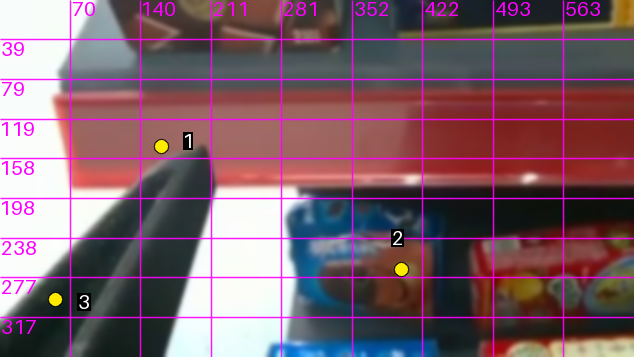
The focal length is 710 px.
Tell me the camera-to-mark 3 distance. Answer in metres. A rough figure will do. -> 0.10 metres
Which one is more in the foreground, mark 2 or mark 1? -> Mark 1
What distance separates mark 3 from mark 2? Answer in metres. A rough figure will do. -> 0.53 metres
